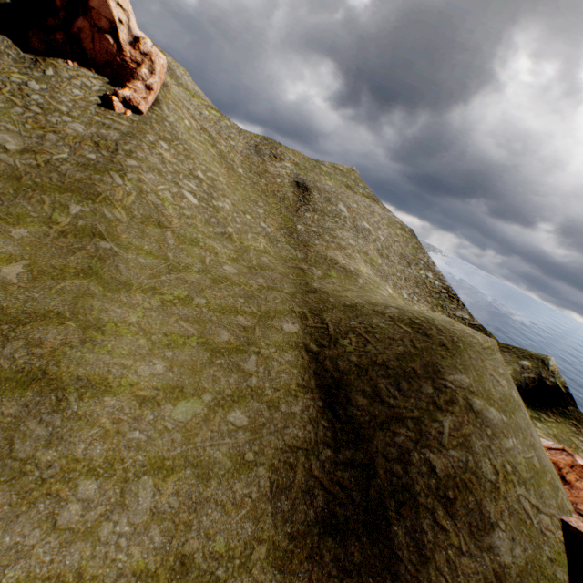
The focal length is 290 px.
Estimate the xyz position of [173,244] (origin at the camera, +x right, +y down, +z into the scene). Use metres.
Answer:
(-8.50, -3.38, 21.02)

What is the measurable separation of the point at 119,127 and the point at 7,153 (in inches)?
350

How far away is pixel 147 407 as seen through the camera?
511 inches

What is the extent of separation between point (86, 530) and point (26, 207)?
1687 cm

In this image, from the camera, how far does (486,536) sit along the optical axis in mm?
12586

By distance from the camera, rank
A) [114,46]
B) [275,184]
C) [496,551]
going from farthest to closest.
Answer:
[275,184] → [114,46] → [496,551]

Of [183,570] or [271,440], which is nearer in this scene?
[183,570]

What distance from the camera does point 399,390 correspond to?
15773 millimetres

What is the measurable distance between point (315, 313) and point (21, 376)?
625 inches

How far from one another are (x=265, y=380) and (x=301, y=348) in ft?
11.1

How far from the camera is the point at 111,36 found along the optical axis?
27.6 metres

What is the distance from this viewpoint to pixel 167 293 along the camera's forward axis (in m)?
17.8

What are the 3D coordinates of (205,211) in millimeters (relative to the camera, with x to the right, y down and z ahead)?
(-7660, -7092, 25938)

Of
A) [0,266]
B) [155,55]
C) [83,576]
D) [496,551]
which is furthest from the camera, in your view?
[155,55]

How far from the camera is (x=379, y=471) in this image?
43.3 feet

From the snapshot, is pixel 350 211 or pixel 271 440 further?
pixel 350 211

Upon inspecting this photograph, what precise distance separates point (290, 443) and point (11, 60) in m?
36.6

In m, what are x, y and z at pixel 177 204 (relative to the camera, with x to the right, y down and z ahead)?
(-9.35, -7.12, 23.84)

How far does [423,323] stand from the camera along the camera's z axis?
19.5 metres

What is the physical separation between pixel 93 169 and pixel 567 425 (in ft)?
153

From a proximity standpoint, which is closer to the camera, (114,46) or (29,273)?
(29,273)

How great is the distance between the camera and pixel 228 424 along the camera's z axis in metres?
14.1

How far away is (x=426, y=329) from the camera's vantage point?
18906mm
